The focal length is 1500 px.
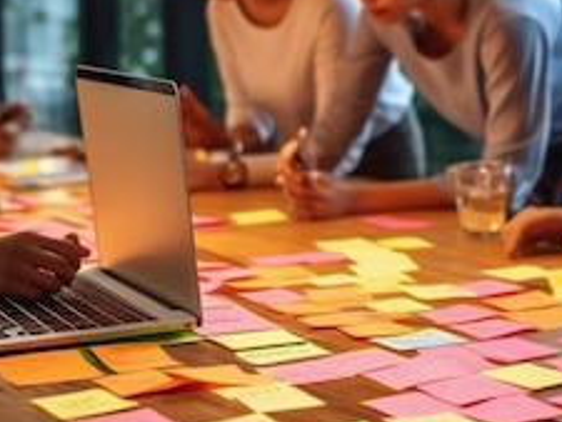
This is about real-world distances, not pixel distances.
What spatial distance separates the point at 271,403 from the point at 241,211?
4.06ft

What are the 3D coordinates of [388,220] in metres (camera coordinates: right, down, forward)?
(0.19, 0.02, 2.65)

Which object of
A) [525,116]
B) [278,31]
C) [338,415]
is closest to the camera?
[338,415]

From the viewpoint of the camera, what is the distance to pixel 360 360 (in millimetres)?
1737

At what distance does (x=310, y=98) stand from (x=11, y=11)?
11.2 feet

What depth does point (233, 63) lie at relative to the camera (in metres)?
3.48

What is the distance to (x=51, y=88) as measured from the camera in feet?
21.3

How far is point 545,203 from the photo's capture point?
3.09 metres

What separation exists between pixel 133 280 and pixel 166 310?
0.17 meters

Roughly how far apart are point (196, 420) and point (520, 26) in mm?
1361

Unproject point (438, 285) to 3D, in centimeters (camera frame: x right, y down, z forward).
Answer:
(22, 11, 211)

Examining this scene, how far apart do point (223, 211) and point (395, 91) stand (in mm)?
707

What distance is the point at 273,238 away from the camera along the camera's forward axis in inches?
99.5

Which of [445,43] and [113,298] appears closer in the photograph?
[113,298]

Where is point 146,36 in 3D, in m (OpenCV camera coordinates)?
(-0.51, -0.66, 5.72)

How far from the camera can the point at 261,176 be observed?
307 centimetres

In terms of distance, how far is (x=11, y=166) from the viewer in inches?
134

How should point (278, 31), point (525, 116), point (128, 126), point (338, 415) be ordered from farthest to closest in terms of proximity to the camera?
1. point (278, 31)
2. point (525, 116)
3. point (128, 126)
4. point (338, 415)

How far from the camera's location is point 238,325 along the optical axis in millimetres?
1910

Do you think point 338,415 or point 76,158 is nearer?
point 338,415

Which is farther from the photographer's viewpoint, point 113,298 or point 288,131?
point 288,131

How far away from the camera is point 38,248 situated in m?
2.01

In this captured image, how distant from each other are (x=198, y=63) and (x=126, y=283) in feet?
10.9
